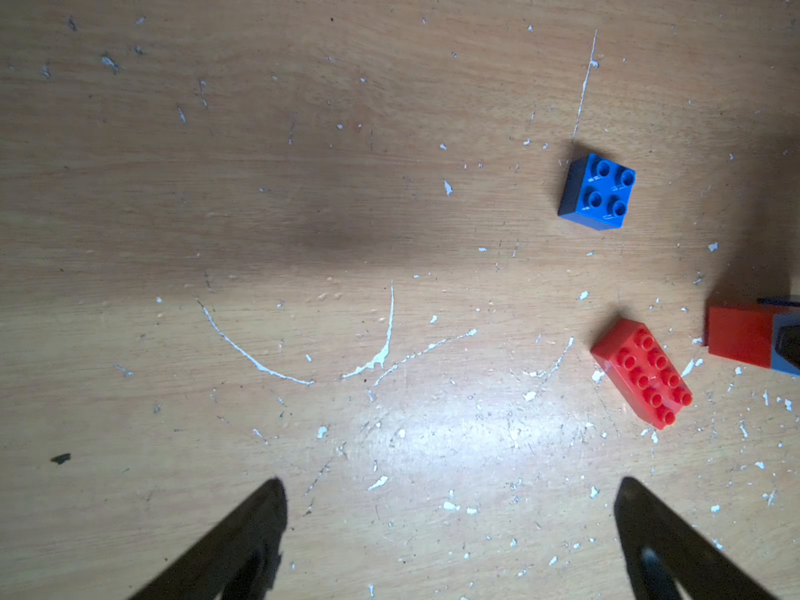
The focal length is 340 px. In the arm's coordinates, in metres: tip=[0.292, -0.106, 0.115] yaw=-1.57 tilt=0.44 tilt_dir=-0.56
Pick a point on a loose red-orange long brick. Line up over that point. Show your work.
Loose red-orange long brick: at (643, 372)
Where the gripper would land: (394, 372)
Gap right in the image ≈ 0.153 m
Gap up in the image ≈ -0.005 m
Image right, in the arm's axes = (cos(yaw), sin(yaw)) = (cos(-1.57), sin(-1.57)) = (0.001, -1.000)
Image up, in the arm's axes = (-sin(yaw), cos(yaw)) = (1.000, 0.001)
Move = gap right × image right + gap up × image up = 0.153 × (0.001, -1.000) + (-0.005) × (1.000, 0.001) = (-0.005, -0.153) m
New position = tip + move = (0.292, -0.106) + (-0.005, -0.153) = (0.287, -0.259) m
Length of the move = √((-0.005)² + (-0.153)²) = 0.153 m
Already lined up (within 0.02 m)? 0.153 ≥ 0.02, so no
